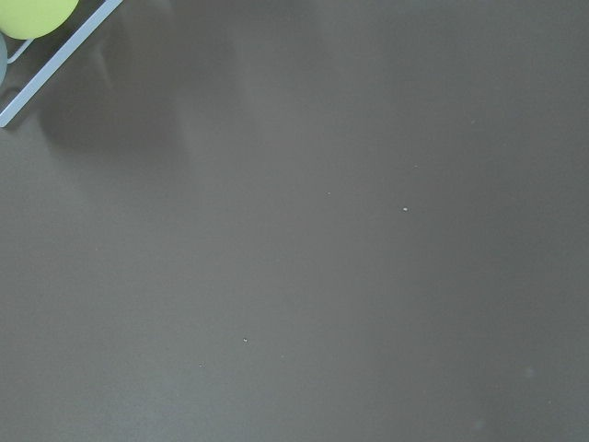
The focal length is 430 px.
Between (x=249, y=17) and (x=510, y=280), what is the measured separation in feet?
1.06

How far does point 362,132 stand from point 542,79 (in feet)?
0.54

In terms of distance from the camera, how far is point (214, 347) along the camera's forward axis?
1.240 ft

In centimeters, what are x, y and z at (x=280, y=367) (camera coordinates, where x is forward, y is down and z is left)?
(38.0, 12.8, 1.3)

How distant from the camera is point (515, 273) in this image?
0.38 m

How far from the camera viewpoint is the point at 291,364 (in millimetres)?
380

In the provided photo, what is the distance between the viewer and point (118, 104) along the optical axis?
36.7 centimetres

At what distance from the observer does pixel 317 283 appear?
0.38 meters

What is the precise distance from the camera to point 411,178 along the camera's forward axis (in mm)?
374

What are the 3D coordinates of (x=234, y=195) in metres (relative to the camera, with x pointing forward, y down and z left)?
(0.372, -0.024, 0.053)

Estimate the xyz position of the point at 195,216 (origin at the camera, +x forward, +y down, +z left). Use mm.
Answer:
(373, -6, 86)

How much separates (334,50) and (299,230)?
15.8 cm

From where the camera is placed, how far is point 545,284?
38.1cm

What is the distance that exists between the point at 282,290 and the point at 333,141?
0.14 m

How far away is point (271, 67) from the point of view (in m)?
0.37

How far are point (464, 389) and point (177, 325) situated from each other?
0.26m

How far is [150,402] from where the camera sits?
14.93 inches

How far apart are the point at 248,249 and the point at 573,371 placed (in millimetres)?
313
